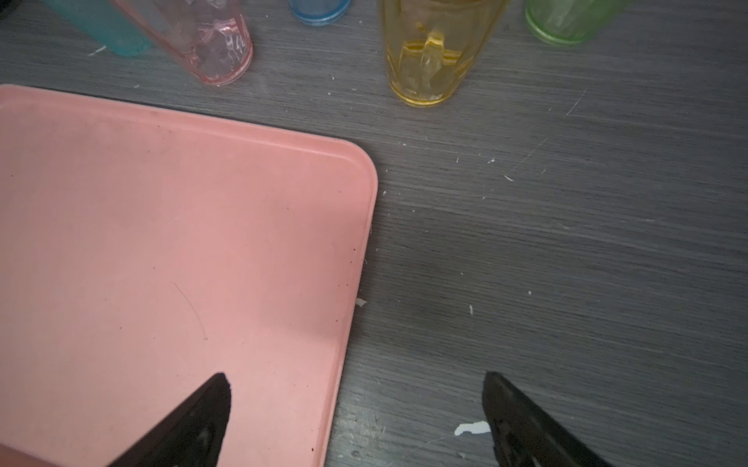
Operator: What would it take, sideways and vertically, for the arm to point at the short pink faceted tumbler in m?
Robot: Left by 0.114 m, then up by 0.127 m.
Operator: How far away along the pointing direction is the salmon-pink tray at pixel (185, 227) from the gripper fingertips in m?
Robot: 0.131 m.
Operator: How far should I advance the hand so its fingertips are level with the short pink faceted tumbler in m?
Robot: 0.171 m.
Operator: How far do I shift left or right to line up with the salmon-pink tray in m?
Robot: Left by 0.139 m.
